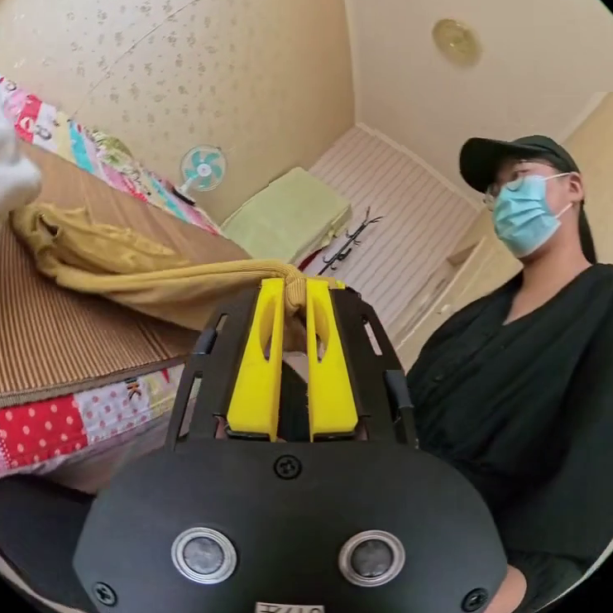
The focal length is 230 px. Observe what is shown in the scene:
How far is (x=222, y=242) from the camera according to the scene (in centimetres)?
154.5

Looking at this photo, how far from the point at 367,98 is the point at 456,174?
1676 mm

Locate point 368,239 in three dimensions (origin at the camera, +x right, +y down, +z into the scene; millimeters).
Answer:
(858, -905, 3057)

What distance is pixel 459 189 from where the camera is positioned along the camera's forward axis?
9.130 ft

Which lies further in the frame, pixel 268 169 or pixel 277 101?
pixel 268 169

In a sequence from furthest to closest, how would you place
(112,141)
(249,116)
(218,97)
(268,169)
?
(268,169)
(249,116)
(218,97)
(112,141)

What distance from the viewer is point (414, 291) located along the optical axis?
304.2 cm

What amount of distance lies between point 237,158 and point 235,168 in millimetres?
121

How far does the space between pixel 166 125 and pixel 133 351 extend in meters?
1.91

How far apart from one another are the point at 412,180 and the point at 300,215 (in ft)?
6.04

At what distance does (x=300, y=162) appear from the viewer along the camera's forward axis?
9.648 feet

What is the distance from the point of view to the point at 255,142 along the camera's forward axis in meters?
2.09

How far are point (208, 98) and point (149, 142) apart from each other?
61.4 cm

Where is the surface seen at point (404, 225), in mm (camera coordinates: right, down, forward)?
(1387, -1115, 3004)

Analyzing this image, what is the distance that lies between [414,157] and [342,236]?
1809 millimetres

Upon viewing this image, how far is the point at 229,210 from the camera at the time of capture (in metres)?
2.65

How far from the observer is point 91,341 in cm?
26.1

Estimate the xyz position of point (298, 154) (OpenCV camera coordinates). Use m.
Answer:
(-0.101, -2.063, 2.760)

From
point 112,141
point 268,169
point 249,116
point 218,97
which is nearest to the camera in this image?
point 112,141

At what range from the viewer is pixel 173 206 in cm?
128.0

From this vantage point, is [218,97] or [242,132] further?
[242,132]

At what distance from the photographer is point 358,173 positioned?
3.07 m

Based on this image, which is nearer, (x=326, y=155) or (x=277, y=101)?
(x=277, y=101)
